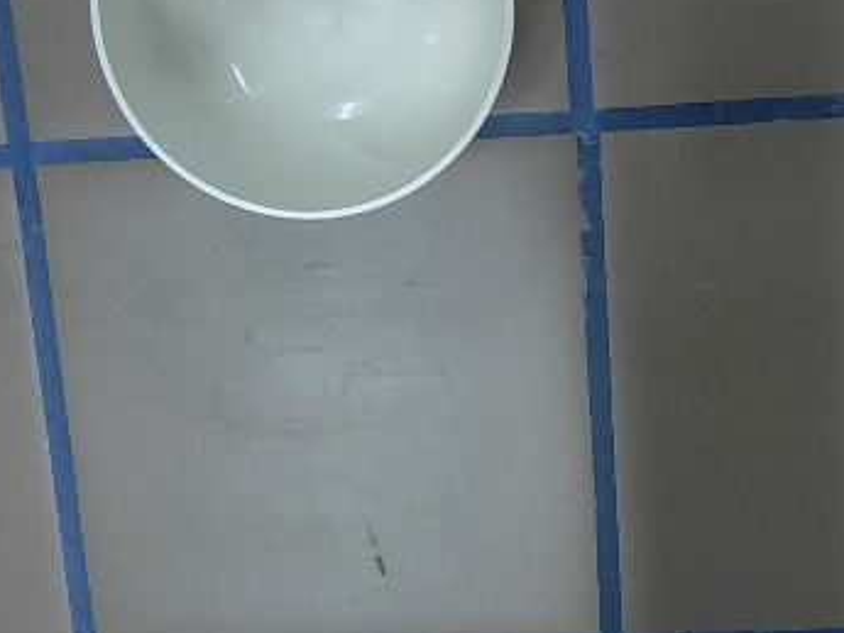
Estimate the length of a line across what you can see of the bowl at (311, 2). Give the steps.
True span ≈ 15.0 cm
Edge pixels: (91, 2), (512, 2)
Span in the image = 512 - 91 = 421 px
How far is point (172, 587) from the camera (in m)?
0.518
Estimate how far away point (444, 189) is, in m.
0.484
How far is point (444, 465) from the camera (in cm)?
50.5
